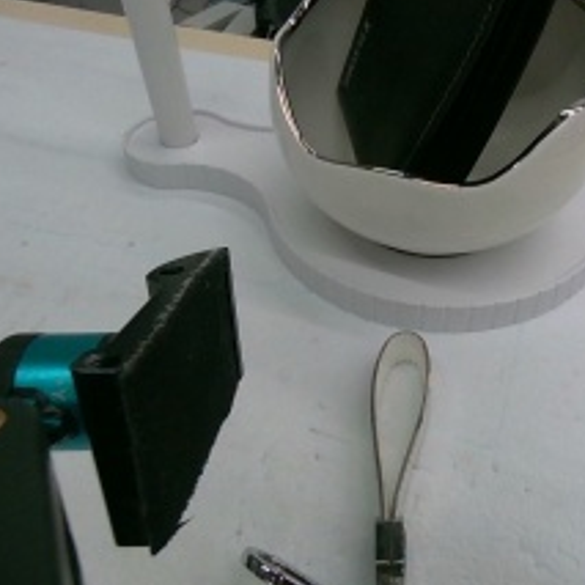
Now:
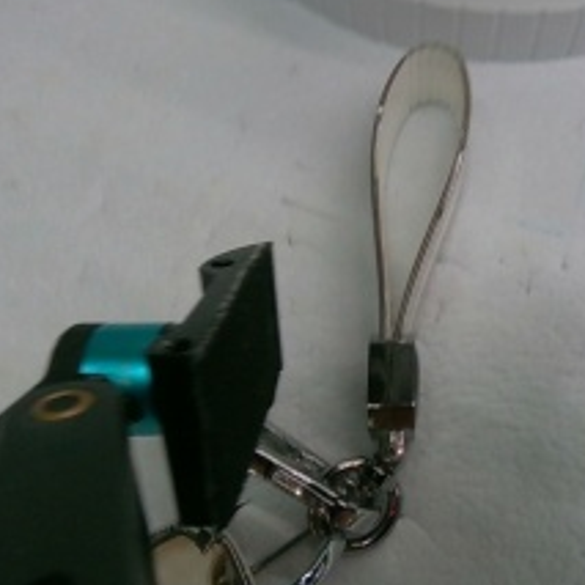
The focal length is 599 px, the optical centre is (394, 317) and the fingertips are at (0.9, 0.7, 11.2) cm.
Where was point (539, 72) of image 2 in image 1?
[473, 339]
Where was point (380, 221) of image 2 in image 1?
[377, 438]
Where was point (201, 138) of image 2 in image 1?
[256, 388]
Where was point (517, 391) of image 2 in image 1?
[468, 553]
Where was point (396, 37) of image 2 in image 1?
[380, 318]
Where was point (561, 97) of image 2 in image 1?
[488, 356]
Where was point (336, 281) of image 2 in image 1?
[349, 483]
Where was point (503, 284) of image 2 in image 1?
[456, 482]
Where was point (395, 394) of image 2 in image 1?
[392, 554]
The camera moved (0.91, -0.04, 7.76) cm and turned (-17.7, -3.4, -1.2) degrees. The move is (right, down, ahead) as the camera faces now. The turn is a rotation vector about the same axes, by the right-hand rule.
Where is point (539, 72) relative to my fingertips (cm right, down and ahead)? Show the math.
In image 1: (473, 339)
Lens distortion: small
Without the rotation = (473, 339) rotated by (17.7, 3.4, 1.2) degrees = (515, 151)
Parallax in y = 151 - 72 = 79 px
Pixels from centre = 151 - 317 = -166 px
Depth = (focal length * move down - pixels from centre * move ahead) / parallax = (599 * (-0.04) - (-166) * 7.76) / 79 = (-23.96 - (-1288.16)) / 79 = 1264.2 / 79 = 16.0 cm
Right of the camera = (x - centre x) * depth / focal length = (539 - 394) * 16.0 / 599 = 3.9 cm
Down from the camera = (y - centre y) * depth / focal length = (72 - 317) * 16.0 / 599 = -6.5 cm
From the fingertips = (right, down, depth) - fingertips = (3.9, -6.5, 16.0) - (0.9, 0.7, 11.2) = (3.0, -7.2, 4.8) cm
Would closing now pinch that exact spot? no
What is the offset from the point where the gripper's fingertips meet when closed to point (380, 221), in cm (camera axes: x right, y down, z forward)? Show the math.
In image 1: (377, 438)
Lens distortion: small
Without the rotation = (377, 438) rotated by (17.7, 3.4, 1.2) degrees = (412, 251)
Parallax in x = 412 - 380 = 32 px
Pixels from centre = 412 - 394 = 18 px
Depth = (focal length * move right - pixels from centre * move ahead) / parallax = (599 * 0.91 - 18 * 7.76) / 32 = (545.09 - 139.68) / 32 = 405.41 / 32 = 12.7 cm
Right of the camera = (x - centre x) * depth / focal length = (380 - 394) * 12.7 / 599 = -0.3 cm
Down from the camera = (y - centre y) * depth / focal length = (221 - 317) * 12.7 / 599 = -2.0 cm
From the fingertips = (right, down, depth) - fingertips = (-0.3, -2.0, 12.7) - (0.9, 0.7, 11.2) = (-1.2, -2.7, 1.5) cm
Would closing now pinch that exact spot? no
